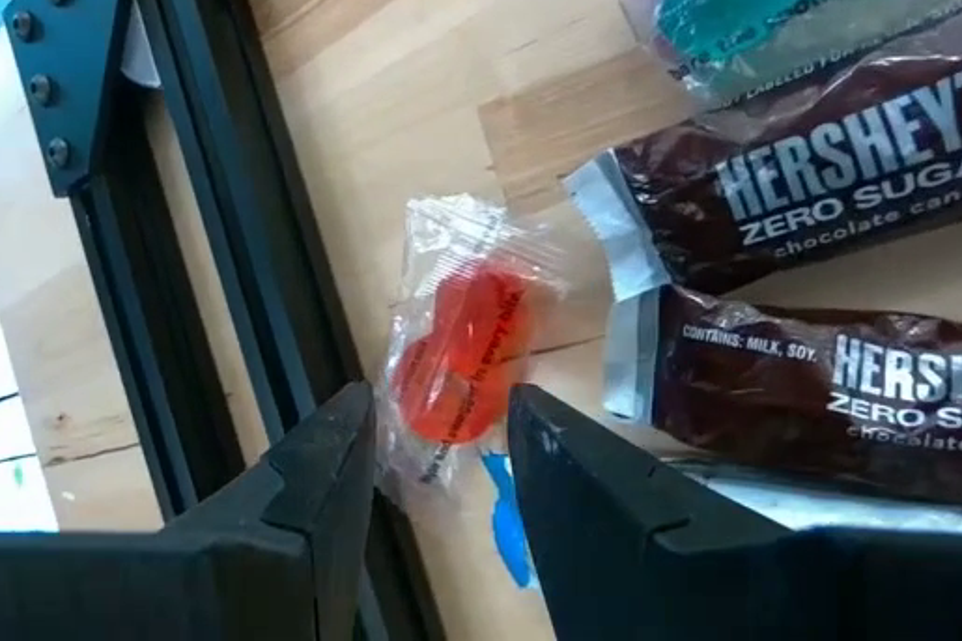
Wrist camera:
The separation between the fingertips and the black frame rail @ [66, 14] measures 15.7cm.
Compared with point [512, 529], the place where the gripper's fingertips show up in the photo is higher.
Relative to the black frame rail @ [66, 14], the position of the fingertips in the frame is lower.
